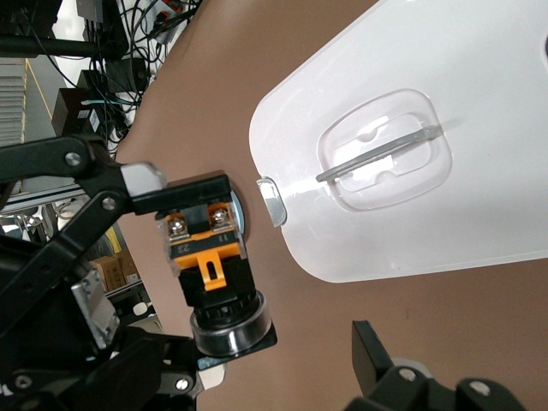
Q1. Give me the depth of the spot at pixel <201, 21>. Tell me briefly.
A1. The distance from the camera to the spot at pixel <201, 21> is 0.658 metres.

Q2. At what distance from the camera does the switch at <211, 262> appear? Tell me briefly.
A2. The switch at <211, 262> sits 0.184 metres from the camera.

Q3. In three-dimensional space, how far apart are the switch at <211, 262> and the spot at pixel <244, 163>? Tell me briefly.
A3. Between the switch at <211, 262> and the spot at pixel <244, 163>, the distance is 0.508 metres.

